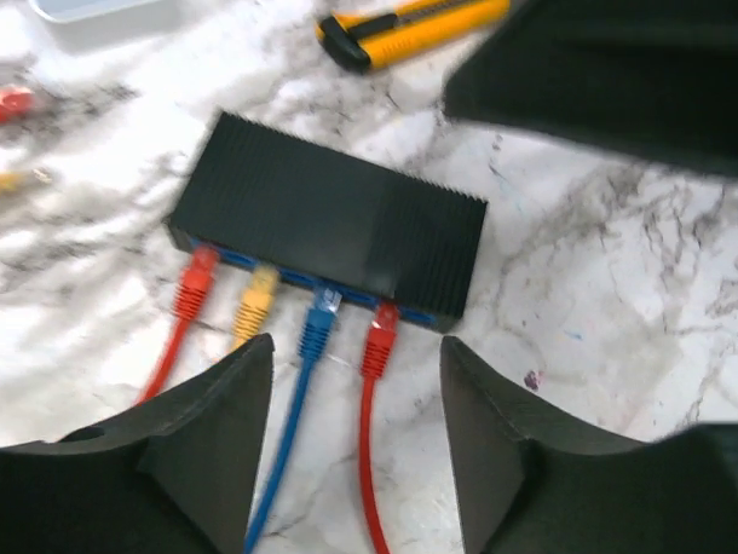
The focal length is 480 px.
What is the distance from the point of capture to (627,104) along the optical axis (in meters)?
0.10

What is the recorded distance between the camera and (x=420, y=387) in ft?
0.75

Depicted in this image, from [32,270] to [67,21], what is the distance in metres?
0.13

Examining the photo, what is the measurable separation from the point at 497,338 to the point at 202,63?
0.22 m

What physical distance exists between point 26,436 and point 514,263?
242mm

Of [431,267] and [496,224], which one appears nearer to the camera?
[431,267]

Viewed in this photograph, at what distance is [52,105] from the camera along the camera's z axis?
9.73 inches

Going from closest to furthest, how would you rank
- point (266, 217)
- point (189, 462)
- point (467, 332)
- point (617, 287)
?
point (189, 462) < point (266, 217) < point (467, 332) < point (617, 287)

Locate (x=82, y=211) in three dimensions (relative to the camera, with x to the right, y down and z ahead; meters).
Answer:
(-0.139, -0.032, 0.231)

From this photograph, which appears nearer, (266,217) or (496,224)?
(266,217)

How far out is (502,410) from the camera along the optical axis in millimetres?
85

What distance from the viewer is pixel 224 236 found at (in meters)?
0.21

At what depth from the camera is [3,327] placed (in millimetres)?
208

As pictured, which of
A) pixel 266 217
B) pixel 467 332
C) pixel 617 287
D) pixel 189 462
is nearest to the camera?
pixel 189 462

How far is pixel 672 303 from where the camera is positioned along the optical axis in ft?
0.87

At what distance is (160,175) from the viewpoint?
0.798 ft

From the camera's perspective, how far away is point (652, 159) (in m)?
0.10

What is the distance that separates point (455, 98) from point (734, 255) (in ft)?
0.83

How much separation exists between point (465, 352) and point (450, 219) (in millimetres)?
116

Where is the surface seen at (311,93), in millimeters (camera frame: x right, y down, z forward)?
(-33, -105, 274)

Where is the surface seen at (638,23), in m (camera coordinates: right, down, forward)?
(0.056, -0.053, 0.098)

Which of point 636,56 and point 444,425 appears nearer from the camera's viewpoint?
point 636,56

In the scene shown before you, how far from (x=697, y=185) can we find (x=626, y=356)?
13.3 cm
